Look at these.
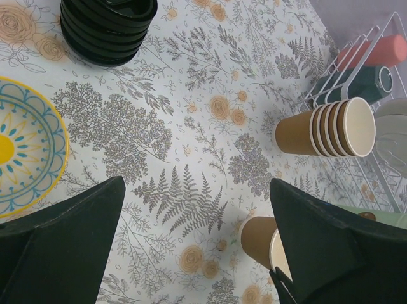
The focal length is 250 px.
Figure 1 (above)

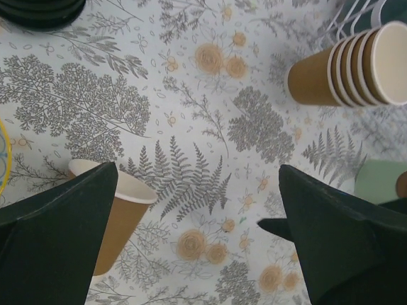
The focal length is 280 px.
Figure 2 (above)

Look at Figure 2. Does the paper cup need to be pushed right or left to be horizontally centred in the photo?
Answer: Left.
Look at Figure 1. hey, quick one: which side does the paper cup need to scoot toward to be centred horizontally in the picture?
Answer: Left.
